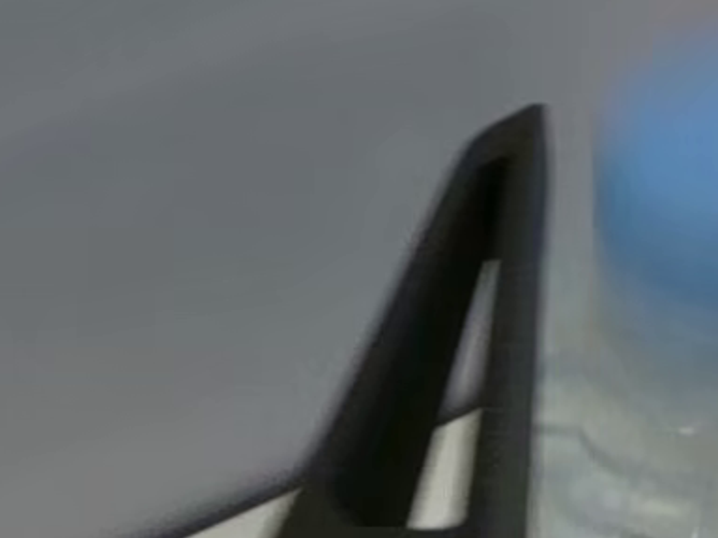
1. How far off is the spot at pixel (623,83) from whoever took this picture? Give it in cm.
around 21.8 centimeters
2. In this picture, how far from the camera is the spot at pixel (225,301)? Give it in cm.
around 24.6 centimeters
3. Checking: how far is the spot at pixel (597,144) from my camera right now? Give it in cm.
around 22.7 centimeters
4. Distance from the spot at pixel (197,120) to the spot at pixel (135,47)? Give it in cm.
around 1.9 centimeters
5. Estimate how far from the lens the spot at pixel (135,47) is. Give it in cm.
around 19.1 centimeters
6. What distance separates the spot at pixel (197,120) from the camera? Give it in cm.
around 20.7 centimeters
